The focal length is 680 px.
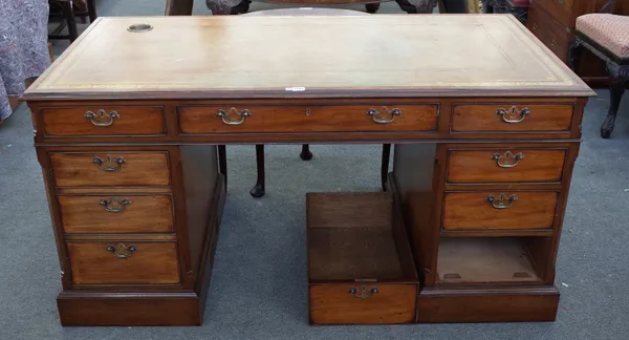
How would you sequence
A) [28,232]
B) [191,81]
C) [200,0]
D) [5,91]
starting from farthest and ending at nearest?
[200,0]
[5,91]
[28,232]
[191,81]

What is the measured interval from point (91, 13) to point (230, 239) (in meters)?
2.93

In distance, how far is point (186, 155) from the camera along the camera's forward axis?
1.99 m

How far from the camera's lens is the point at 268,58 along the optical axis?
76.9 inches

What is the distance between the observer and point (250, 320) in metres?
2.11

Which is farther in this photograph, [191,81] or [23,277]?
[23,277]

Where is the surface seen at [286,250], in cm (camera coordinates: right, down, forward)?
(-10, 29, 247)

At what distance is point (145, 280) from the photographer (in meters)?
2.01

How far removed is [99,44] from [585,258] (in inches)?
70.7

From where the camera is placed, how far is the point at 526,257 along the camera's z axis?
7.18ft

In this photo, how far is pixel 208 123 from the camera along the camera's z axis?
178cm

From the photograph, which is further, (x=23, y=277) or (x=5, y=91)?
(x=5, y=91)

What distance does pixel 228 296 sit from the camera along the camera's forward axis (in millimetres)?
2215

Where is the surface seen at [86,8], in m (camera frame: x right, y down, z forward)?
(-1.62, -1.14, 4.79)

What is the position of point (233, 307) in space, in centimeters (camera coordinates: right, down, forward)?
(-26, 44, 216)

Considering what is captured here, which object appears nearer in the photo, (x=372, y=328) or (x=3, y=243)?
(x=372, y=328)

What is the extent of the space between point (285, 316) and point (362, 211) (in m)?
0.57

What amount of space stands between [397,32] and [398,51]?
8.1 inches

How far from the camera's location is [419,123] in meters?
1.79

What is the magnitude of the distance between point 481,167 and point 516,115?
0.56ft

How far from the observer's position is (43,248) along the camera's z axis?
245 cm

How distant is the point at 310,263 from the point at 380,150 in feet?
3.63

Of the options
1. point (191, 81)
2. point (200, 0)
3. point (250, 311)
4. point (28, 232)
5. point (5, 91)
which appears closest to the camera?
point (191, 81)
